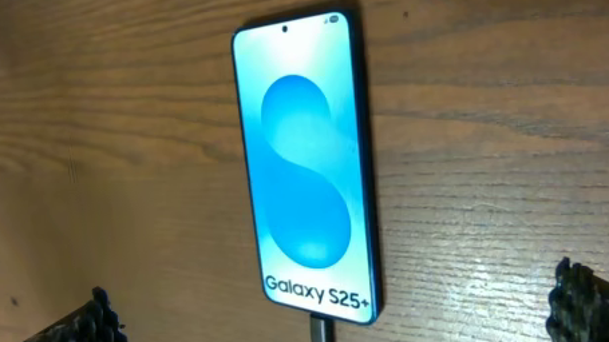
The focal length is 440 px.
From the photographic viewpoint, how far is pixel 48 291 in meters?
0.440

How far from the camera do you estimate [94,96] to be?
328 mm

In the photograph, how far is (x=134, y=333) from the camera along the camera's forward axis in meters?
0.367

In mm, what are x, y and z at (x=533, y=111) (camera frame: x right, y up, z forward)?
(90, 23, 166)

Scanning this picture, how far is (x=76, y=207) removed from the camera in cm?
37.6

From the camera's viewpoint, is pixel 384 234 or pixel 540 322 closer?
pixel 540 322

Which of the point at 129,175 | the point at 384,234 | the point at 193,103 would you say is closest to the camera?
the point at 384,234

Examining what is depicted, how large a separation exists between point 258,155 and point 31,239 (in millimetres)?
324

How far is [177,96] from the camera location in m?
0.278

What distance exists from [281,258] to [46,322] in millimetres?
349

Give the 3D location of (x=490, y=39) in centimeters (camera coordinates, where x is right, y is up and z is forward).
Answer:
(7.5, 5.3, 17.0)

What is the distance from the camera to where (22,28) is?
0.366m

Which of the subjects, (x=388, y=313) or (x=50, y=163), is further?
(x=50, y=163)

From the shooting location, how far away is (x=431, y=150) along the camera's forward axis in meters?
0.193

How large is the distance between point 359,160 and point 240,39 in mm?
92

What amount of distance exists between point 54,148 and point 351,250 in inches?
11.47

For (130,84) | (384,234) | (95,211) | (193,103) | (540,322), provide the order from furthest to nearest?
1. (95,211)
2. (130,84)
3. (193,103)
4. (384,234)
5. (540,322)

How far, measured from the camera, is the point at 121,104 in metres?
0.312

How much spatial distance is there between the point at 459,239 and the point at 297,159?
88 mm

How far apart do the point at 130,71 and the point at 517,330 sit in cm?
27.7

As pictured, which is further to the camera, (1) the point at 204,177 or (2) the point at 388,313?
(1) the point at 204,177

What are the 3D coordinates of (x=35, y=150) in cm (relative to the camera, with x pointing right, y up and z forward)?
(-24.0, 1.9, 39.5)

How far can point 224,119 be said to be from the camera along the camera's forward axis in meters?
0.259
